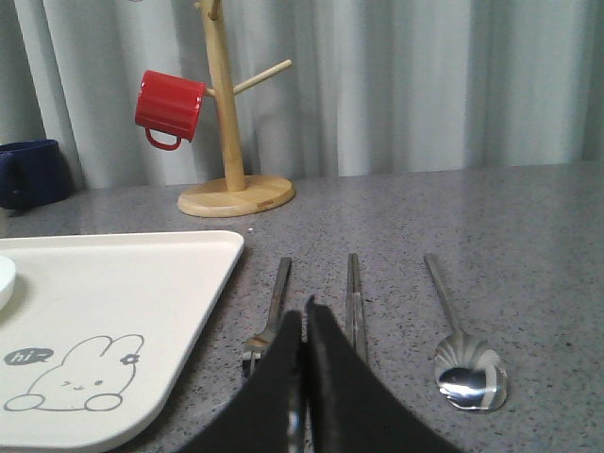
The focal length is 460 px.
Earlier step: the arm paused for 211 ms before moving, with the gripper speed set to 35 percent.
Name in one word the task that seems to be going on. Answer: Sorting
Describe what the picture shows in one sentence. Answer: A dark gripper reaches over a grey speckled surface with metal utensils laid out beside a white tray, with a red mug hanging on a wooden stand behind.
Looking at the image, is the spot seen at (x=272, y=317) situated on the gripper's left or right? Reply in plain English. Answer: Left!
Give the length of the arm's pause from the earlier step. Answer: 211 ms
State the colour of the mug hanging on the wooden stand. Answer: The hanging mug is red.
